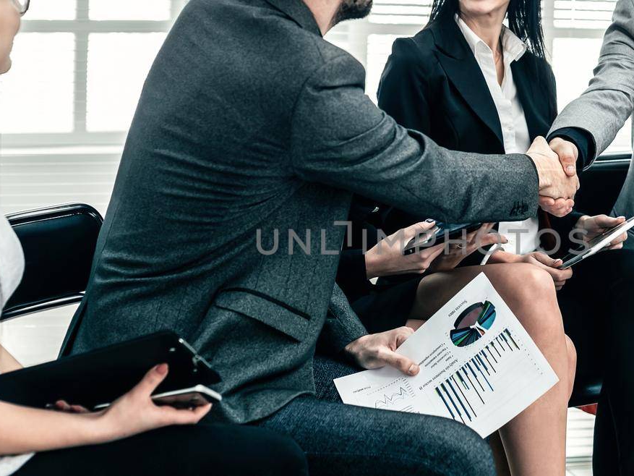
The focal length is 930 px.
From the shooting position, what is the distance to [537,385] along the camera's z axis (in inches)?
57.8

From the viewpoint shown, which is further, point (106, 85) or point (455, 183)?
point (106, 85)

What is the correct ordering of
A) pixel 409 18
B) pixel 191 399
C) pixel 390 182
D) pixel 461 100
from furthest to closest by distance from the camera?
1. pixel 409 18
2. pixel 461 100
3. pixel 390 182
4. pixel 191 399

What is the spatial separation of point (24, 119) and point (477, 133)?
1379mm

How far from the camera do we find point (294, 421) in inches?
50.9

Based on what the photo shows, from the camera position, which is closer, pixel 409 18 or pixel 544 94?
pixel 544 94

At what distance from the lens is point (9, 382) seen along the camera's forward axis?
110 cm

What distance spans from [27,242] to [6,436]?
0.75 meters

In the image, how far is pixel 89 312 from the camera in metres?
1.40

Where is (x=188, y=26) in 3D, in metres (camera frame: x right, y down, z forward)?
(-0.18, -0.30, 1.32)

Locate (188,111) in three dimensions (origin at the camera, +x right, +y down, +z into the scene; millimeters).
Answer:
(-173, -171, 1283)

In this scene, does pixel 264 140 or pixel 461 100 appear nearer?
pixel 264 140

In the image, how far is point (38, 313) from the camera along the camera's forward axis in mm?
2925

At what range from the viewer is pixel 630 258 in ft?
5.89

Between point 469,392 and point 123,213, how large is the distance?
2.00ft

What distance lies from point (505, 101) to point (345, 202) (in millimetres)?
926

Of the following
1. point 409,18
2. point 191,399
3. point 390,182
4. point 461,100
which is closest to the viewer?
point 191,399

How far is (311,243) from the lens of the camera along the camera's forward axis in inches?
52.6

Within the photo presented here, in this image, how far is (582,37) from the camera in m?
2.87

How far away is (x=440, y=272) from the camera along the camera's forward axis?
5.99 ft

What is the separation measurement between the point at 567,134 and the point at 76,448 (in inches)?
47.4

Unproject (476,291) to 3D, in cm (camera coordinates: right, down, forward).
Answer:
(27, 9, 156)

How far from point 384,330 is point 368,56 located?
120cm
